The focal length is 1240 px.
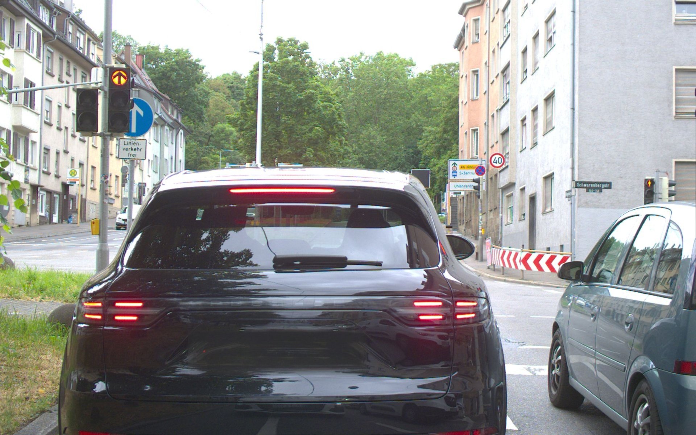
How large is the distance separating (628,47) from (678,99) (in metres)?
2.08

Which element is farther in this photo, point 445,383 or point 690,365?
point 690,365

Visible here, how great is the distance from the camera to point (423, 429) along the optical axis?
4874mm

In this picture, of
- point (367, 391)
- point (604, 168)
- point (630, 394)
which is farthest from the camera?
point (604, 168)

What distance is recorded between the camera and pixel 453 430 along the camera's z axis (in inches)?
194

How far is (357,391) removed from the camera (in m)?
4.83

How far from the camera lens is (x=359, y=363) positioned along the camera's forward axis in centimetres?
488

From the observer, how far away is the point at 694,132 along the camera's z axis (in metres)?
36.0

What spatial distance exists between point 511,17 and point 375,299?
5046cm

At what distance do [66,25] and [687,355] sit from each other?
7531 cm

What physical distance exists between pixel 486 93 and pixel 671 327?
59.2m

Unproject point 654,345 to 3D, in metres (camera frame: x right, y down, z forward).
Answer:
(1.66, 0.71, 6.68)

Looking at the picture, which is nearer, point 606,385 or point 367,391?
point 367,391

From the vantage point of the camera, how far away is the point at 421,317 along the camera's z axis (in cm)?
496

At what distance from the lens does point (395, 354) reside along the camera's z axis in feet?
15.7

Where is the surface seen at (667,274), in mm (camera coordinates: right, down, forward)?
(1818, 345, 7011)

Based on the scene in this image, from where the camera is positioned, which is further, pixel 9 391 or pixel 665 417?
pixel 9 391

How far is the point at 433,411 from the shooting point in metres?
4.91

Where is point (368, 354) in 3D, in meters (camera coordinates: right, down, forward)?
(0.09, 0.53, 4.72)

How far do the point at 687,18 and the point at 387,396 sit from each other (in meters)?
33.4

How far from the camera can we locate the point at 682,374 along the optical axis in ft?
20.5

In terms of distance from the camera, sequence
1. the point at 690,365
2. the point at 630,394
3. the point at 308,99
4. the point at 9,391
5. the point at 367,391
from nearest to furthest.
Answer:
the point at 367,391
the point at 690,365
the point at 630,394
the point at 9,391
the point at 308,99

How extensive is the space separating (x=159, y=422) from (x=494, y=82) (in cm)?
5960
